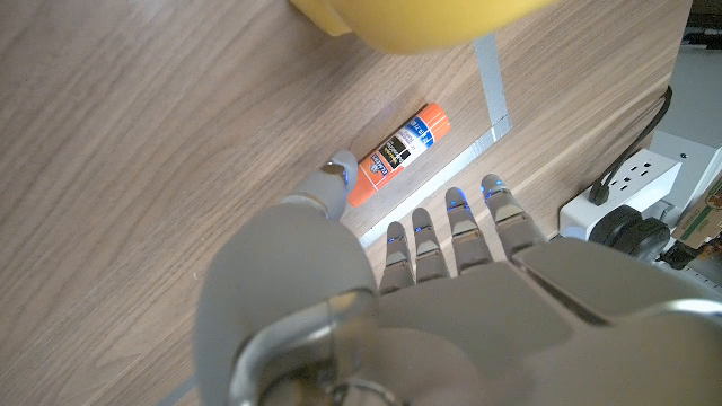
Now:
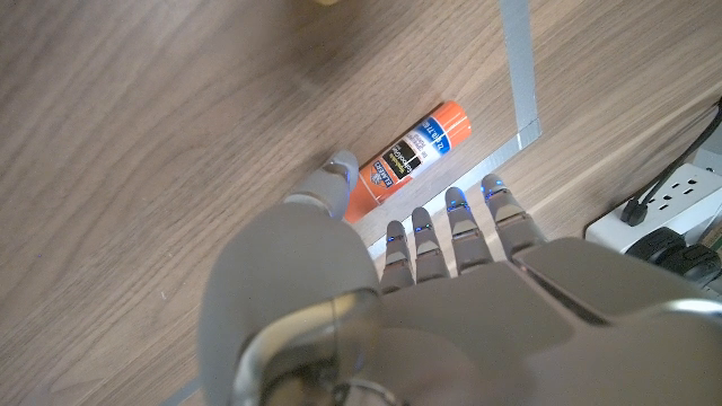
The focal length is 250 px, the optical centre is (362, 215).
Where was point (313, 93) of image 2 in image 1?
[321, 100]
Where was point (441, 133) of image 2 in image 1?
[426, 129]
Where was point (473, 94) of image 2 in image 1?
[451, 96]
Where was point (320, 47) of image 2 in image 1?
[327, 64]
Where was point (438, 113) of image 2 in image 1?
[423, 113]
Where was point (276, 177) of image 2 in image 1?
[291, 170]
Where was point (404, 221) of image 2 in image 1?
[399, 212]
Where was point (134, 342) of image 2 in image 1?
[169, 319]
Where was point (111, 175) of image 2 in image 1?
[160, 172]
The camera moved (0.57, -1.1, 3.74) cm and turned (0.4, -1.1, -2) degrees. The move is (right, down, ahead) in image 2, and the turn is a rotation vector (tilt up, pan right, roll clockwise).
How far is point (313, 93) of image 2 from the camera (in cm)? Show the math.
Same point in image 1: (321, 100)
Lens distortion: small, but non-square pixels can throw off triangulation
Depth by eye ≈ 15.3 cm
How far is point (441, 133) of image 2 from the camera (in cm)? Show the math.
Same point in image 1: (426, 129)
Lens distortion: small, but non-square pixels can throw off triangulation
Depth by eye ≈ 16.6 cm
